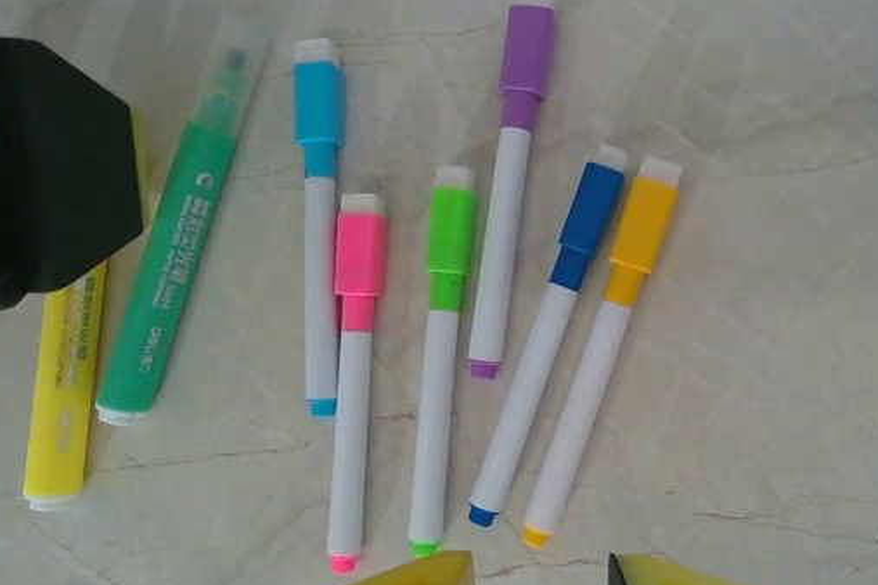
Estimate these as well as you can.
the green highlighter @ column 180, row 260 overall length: 13.5 centimetres.
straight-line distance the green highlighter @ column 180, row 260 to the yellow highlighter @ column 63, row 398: 5.8 centimetres.
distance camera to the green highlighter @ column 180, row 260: 21.7 centimetres.
